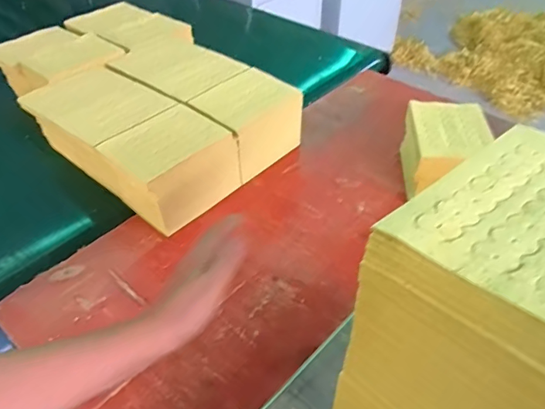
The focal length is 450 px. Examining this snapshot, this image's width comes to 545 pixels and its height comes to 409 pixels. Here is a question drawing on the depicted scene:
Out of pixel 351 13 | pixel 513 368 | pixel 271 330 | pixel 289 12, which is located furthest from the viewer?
pixel 351 13

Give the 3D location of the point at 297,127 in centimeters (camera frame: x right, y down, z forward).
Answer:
(4.5, -13.9, 82.0)

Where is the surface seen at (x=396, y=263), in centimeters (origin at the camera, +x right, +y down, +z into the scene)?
(6.3, 3.0, 23.1)

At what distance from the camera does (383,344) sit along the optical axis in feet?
0.849

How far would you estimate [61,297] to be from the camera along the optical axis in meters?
0.611

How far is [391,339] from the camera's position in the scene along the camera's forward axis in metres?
0.252

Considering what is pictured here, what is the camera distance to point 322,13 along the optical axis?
7.392ft

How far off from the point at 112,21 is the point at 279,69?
1558mm

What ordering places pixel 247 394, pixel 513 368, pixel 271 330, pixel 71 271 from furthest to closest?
pixel 71 271
pixel 271 330
pixel 247 394
pixel 513 368

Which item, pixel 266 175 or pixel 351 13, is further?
pixel 351 13

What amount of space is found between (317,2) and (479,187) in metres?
2.126

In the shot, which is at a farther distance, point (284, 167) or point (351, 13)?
point (351, 13)

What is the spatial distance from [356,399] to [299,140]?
59.8 cm

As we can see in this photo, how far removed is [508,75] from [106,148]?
2526mm

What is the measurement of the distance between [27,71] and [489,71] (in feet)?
8.137

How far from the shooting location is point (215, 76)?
2.640ft

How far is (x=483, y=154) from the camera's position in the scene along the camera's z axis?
29.0 centimetres

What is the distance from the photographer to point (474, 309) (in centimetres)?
20.5

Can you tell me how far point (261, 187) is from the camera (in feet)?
2.522

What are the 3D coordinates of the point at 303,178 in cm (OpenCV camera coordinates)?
(5.4, -4.6, 80.3)

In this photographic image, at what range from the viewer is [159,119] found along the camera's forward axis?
716mm

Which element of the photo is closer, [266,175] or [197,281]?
[197,281]

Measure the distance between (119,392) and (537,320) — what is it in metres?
0.463
